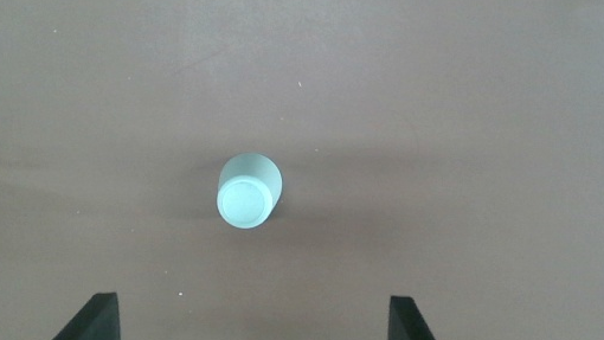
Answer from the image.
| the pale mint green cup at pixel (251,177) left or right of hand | left |
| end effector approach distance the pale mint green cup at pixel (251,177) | 30.2 cm |
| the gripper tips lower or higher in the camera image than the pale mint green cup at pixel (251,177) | lower |
